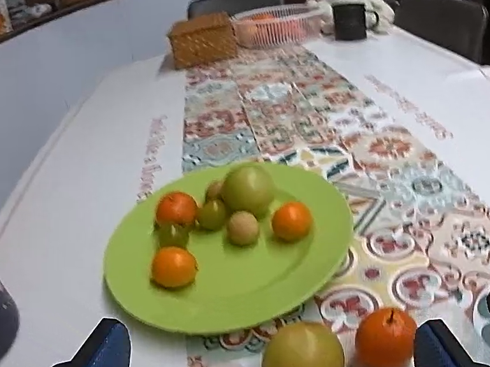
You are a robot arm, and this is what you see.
**Question:** After releasing the orange at (386, 338), which way in the camera image should the wrist move to get to the large green apple at (248, 188), left or right?
**Answer:** left

**Question:** Claim one: the orange at (386, 338) sits left of the large green apple at (248, 188). Claim two: the orange at (386, 338) sits right of the large green apple at (248, 188). Which claim is true, the second claim or the first claim?
**Answer:** the second claim

